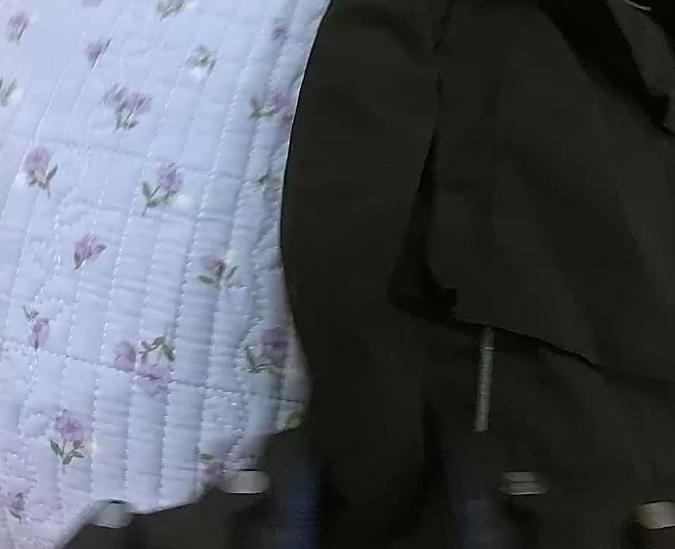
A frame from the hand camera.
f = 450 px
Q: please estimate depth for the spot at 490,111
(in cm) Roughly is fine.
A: 16 centimetres
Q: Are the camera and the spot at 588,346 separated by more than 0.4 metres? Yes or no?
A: no
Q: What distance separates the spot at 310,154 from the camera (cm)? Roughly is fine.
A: 13 centimetres
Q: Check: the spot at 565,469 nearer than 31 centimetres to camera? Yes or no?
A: yes
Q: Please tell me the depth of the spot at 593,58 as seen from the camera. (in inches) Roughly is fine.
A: 8 inches
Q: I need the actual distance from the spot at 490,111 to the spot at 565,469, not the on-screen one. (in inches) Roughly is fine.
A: 6 inches
